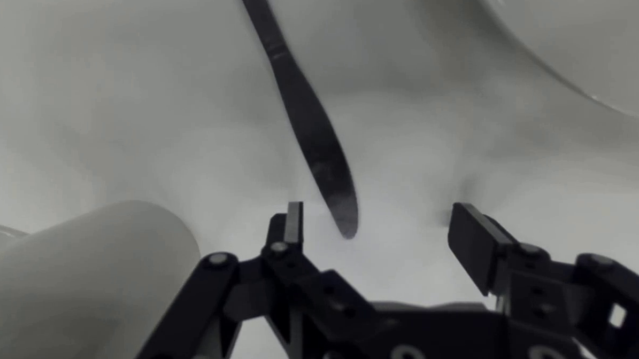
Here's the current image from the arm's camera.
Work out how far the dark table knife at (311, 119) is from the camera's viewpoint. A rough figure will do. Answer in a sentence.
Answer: The range from the camera to the dark table knife at (311, 119) is 0.16 metres.
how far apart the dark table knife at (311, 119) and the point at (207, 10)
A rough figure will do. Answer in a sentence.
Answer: From the dark table knife at (311, 119) to the point at (207, 10) it is 0.06 metres.
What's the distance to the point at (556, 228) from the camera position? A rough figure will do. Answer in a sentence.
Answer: The point at (556, 228) has a depth from the camera of 0.17 metres.
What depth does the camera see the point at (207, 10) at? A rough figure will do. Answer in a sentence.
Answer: The point at (207, 10) sits 0.15 metres from the camera.
